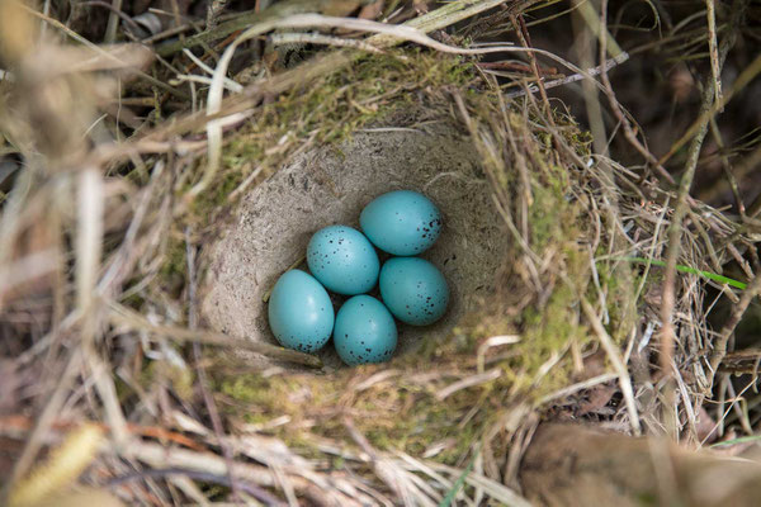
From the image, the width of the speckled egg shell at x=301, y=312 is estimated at 2.0 cm.
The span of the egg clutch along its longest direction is 6.6 cm.
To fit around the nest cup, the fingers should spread 9.5 cm.
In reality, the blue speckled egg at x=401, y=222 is 2.1 cm wide.
